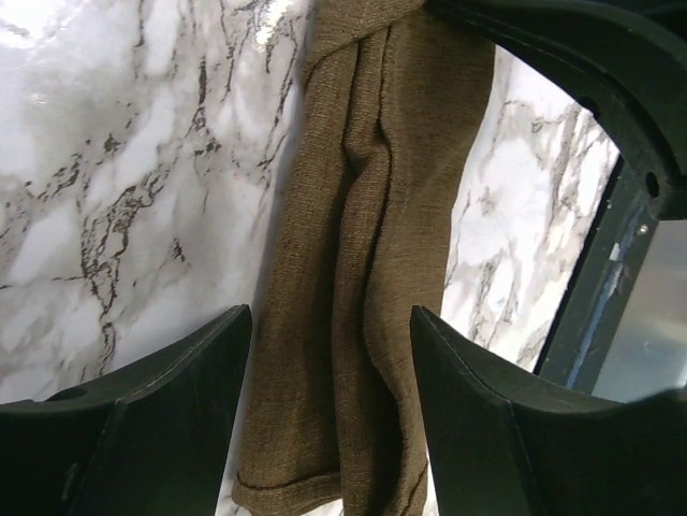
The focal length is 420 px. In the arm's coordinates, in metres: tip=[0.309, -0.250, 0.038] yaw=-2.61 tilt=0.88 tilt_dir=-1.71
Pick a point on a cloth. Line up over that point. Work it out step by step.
Cloth: pixel (397, 81)
Spot straight below the gripper: (310, 307)
Error right in the picture: about 0.036 m
Error up in the picture: about 0.083 m
Picture right, in the arm's axes = (cos(yaw), sin(yaw)) = (cos(-2.61), sin(-2.61)) = (-0.862, -0.507)
Picture up, in the arm's axes = (-sin(yaw), cos(yaw)) = (0.507, -0.862)
Move = error right * picture right + error up * picture up = 0.036 * (-0.862, -0.507) + 0.083 * (0.507, -0.862) = (0.011, -0.090) m
New position = tip + move = (0.309, -0.250) + (0.011, -0.090) = (0.320, -0.340) m
Length of the move = sqrt(0.011^2 + (-0.090)^2) = 0.091 m
Lined up to begin with (within 0.02 m)? 0.091 >= 0.02, so no
